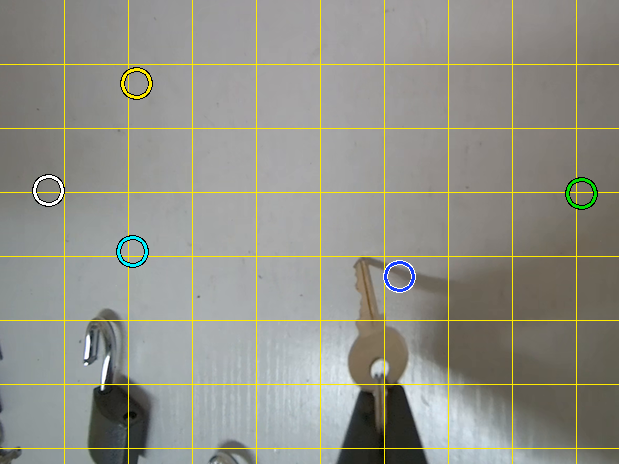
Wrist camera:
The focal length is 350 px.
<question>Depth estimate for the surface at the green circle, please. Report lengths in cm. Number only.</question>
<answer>7.9</answer>
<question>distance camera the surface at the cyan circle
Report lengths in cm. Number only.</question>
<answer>19.1</answer>
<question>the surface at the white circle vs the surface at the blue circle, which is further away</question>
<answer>surface at the white circle</answer>
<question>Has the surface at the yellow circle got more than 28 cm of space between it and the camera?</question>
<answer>no</answer>
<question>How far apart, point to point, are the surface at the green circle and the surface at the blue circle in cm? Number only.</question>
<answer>5.7</answer>
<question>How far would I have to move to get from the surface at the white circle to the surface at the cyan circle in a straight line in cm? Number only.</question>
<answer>7.6</answer>
